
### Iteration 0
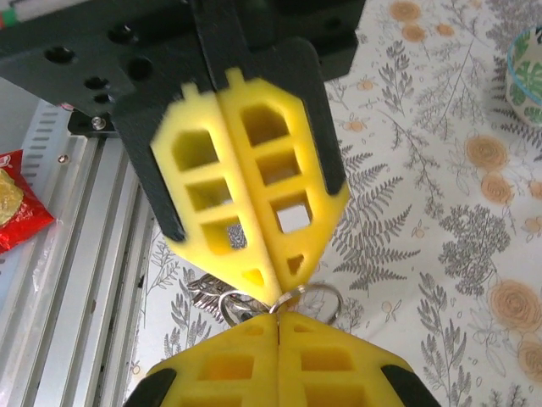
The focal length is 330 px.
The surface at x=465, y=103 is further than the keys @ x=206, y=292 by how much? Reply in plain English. The gap is 7 centimetres.
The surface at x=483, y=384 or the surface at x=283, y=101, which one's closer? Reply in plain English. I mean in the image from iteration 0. That would be the surface at x=283, y=101.
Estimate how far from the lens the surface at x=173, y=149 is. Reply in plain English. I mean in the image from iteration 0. 8 centimetres from the camera.

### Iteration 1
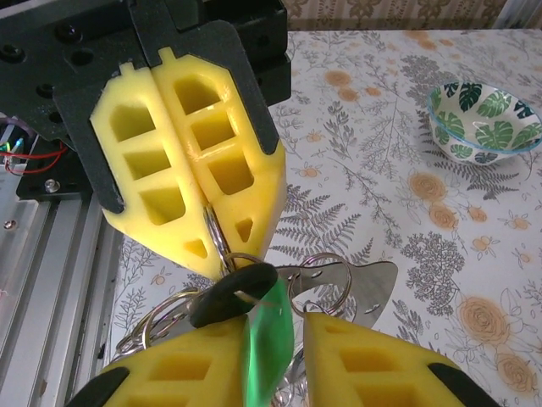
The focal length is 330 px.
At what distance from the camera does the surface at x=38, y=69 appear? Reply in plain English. It's about 10 centimetres away.
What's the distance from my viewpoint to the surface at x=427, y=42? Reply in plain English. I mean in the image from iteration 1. Looks like 56 centimetres.
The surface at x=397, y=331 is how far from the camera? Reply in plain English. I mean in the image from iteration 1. Roughly 27 centimetres.

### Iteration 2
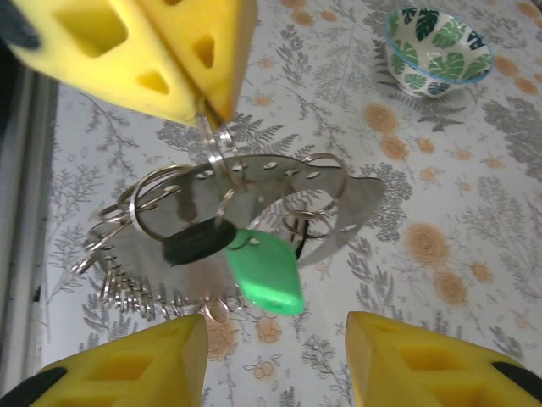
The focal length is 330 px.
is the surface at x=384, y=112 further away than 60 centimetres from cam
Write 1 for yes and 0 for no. 0
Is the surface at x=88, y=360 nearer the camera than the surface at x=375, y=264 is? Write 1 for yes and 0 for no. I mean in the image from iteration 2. 1
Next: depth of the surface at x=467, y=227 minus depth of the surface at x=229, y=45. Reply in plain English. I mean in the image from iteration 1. The surface at x=467, y=227 sits 25 centimetres further back.
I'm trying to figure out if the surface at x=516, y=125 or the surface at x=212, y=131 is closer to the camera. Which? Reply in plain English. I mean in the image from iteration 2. The surface at x=212, y=131 is nearer the lens.
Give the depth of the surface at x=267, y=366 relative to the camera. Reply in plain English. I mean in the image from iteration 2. Roughly 23 centimetres from the viewpoint.
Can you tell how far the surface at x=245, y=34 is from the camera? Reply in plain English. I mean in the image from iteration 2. It's 8 centimetres away.
